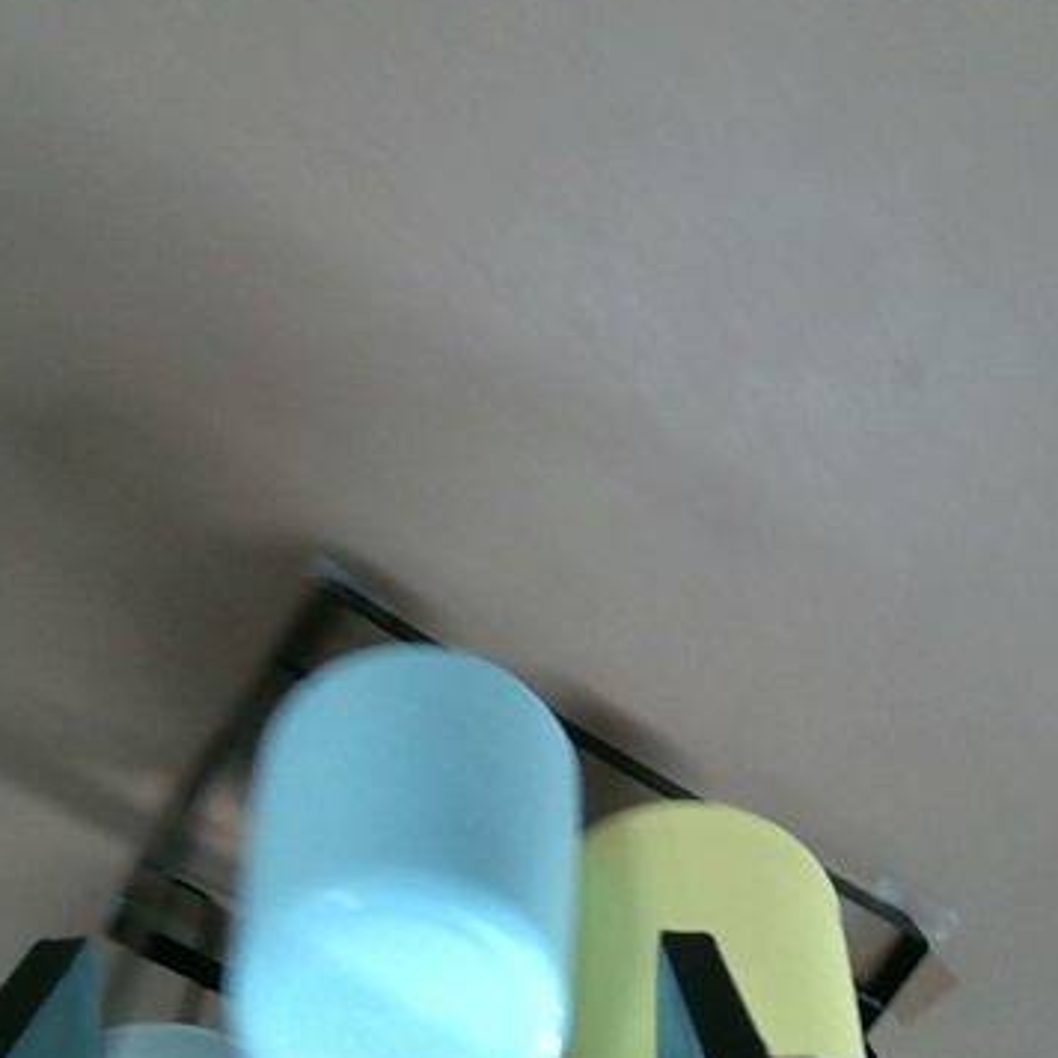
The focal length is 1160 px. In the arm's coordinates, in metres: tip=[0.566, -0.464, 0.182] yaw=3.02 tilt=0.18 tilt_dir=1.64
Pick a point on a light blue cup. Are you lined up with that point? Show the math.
Light blue cup: pixel (399, 901)
Spot straight below the gripper: (384, 847)
Offset right in the image: about 0.003 m
Offset up in the image: about -0.006 m
Image right, in the arm's axes = (cos(yaw), sin(yaw)) = (cos(3.02), sin(3.02)) = (-0.993, 0.121)
Image up, in the arm's axes = (-sin(yaw), cos(yaw)) = (-0.121, -0.993)
Move = offset right * image right + offset up * image up = 0.003 * (-0.993, 0.121) + (-0.006) * (-0.121, -0.993) = (-0.002, 0.006) m
Target = tip + move = (0.566, -0.464) + (-0.002, 0.006) = (0.564, -0.458) m
Distance to move = sqrt((-0.002)^2 + 0.006^2) = 0.006 m
Lined up (within 0.02 m)? 0.006 < 0.02, so yes
